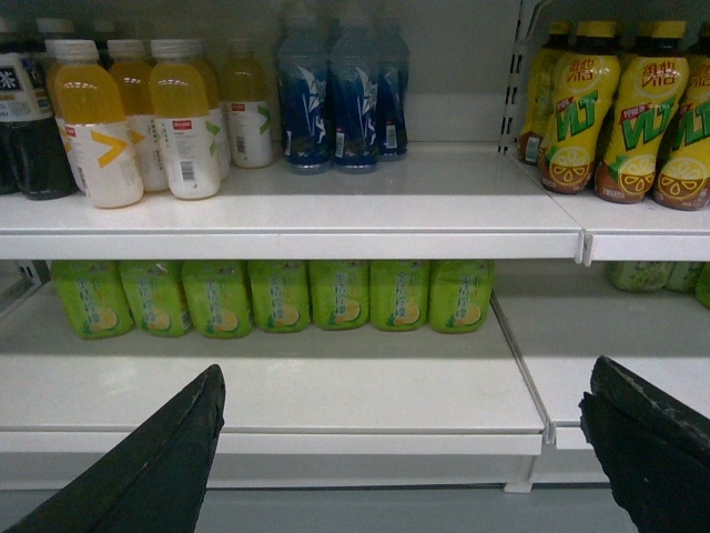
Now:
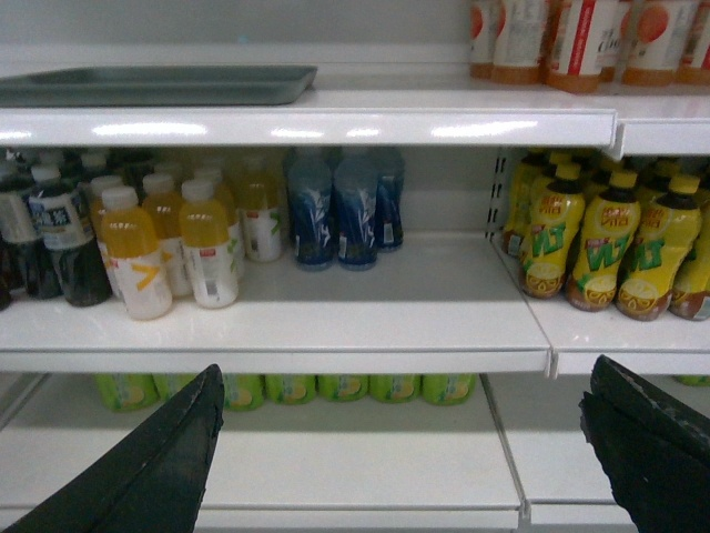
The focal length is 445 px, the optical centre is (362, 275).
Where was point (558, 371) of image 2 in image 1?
[592, 257]
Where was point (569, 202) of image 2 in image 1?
[602, 66]
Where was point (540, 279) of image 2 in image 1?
[566, 167]
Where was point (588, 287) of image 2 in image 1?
[623, 170]
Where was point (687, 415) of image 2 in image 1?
on the gripper
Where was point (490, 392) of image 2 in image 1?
[504, 321]
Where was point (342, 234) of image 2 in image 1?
[339, 130]
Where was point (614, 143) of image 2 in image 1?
out of view
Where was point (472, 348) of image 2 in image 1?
[491, 229]
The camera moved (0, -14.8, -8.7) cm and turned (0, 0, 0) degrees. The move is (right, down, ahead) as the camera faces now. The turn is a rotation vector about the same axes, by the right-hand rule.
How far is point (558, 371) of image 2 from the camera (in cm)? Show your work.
Match in image 1: (592, 257)
Lens distortion: small
With the camera's turn undone = (592, 257) rotated by (0, 0, 0) degrees = (592, 257)
Parallax in y = 257 - 371 = -114 px
Pixels from centre = 257 - 275 = -18 px
Depth = (focal length × move down - pixels from centre × move ahead) / parallax = (445 × (-14.8) - (-18) × (-8.7)) / (-114) = (-6586 - 156.6) / (-114) = -6742.6 / (-114) = 59.1 cm
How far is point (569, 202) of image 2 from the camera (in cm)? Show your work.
Match in image 1: (602, 66)
Lens distortion: small
With the camera's turn undone = (602, 66) rotated by (0, 0, 0) degrees = (602, 66)
Parallax in y = 66 - 202 = -136 px
Pixels from centre = 66 - 275 = -209 px
Depth = (focal length × move down - pixels from centre × move ahead) / parallax = (445 × (-14.8) - (-209) × (-8.7)) / (-136) = (-6586 - 1818.3) / (-136) = -8404.3 / (-136) = 61.8 cm
